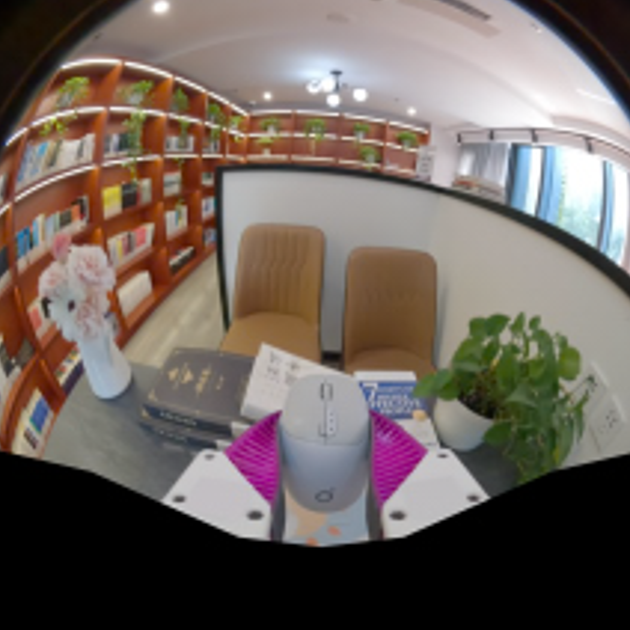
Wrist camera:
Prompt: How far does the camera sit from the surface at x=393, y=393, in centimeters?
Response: 49.6 cm

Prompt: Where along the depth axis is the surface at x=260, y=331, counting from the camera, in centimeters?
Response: 114.5 cm

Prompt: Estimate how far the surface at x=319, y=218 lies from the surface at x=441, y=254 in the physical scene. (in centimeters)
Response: 62.2 cm

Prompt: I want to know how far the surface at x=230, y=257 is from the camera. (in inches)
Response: 52.7 in

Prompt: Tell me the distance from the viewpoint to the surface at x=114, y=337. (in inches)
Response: 59.0 in

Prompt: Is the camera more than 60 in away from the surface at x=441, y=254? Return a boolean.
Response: False

